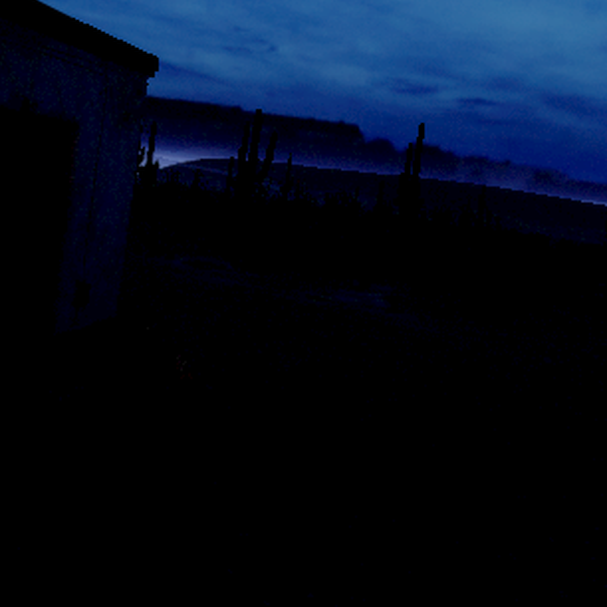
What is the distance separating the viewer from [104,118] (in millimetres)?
6811

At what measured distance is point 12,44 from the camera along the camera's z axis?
512cm

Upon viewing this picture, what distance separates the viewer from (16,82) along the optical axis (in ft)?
17.4

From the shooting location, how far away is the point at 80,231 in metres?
6.91

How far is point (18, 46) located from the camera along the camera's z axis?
5.20 m
